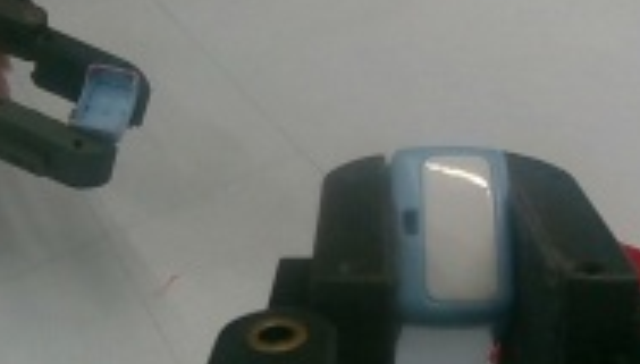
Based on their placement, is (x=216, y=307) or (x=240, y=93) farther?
(x=240, y=93)

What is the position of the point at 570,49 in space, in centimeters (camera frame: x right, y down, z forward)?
(13.3, -7.1, 38.3)

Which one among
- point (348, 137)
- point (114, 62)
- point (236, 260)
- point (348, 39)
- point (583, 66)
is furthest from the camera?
point (348, 39)

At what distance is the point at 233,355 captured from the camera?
0.068m

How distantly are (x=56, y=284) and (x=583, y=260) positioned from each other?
255mm

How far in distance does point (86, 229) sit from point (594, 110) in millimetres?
235

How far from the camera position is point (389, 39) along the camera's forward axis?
406mm

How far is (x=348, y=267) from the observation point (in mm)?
77

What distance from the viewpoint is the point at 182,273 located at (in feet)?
0.956

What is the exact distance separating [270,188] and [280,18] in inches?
5.83

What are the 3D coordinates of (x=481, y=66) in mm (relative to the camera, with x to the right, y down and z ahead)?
(85, -60, 380)

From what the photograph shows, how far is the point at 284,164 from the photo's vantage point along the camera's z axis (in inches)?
13.18

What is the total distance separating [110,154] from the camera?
24.2cm

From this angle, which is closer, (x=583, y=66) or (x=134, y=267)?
(x=134, y=267)

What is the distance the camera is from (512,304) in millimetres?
86

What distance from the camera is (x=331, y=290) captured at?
0.075 m

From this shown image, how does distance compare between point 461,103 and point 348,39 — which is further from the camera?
point 348,39

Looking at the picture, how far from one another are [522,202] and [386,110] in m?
0.274

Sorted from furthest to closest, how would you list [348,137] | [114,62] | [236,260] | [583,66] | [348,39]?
[348,39] → [583,66] → [348,137] → [236,260] → [114,62]

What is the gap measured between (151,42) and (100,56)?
16.4cm

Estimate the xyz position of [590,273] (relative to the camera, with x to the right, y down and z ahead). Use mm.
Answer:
(27, 9, 72)

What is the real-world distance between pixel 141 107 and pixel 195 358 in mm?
89

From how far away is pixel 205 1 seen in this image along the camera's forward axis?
1.499 feet
